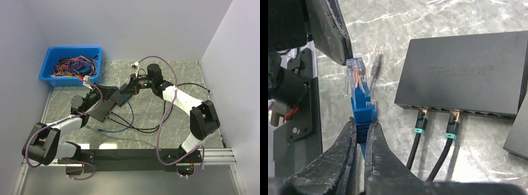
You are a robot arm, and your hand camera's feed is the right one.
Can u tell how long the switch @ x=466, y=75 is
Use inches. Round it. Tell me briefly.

Roughly 6 inches.

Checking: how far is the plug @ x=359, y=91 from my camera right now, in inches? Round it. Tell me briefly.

About 5 inches from the camera.

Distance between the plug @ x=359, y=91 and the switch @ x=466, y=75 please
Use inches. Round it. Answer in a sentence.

That's roughly 10 inches.

